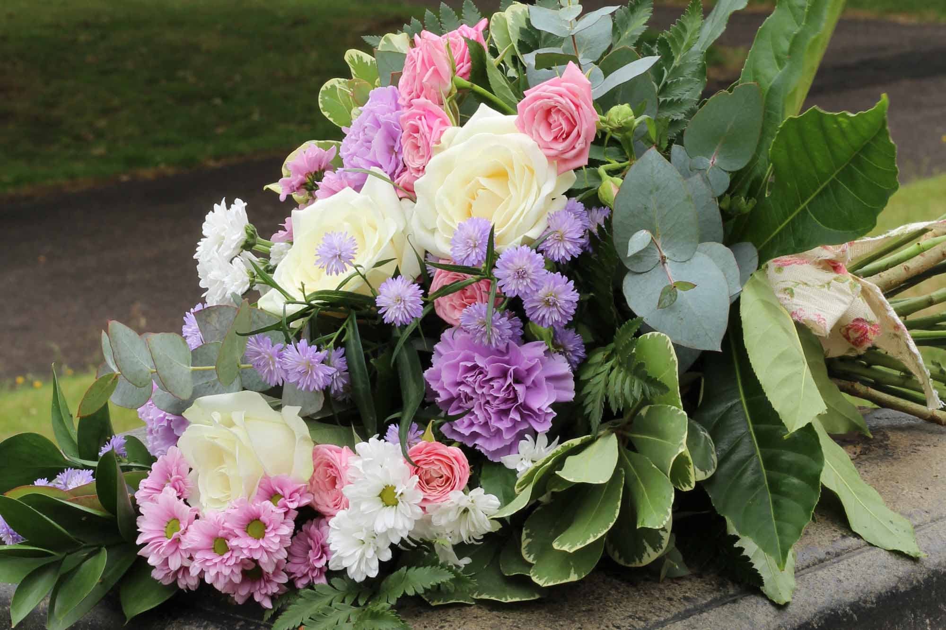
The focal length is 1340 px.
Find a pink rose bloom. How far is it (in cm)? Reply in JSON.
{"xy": [560, 118], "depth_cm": 65.6}
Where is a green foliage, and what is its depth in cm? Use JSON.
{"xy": [824, 182], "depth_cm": 64.3}
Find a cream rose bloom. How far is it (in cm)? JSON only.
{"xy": [367, 233], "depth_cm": 68.8}
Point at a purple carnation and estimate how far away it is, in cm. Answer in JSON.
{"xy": [495, 391], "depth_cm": 64.1}
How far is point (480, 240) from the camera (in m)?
0.644
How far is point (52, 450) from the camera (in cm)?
72.2
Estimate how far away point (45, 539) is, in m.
0.648
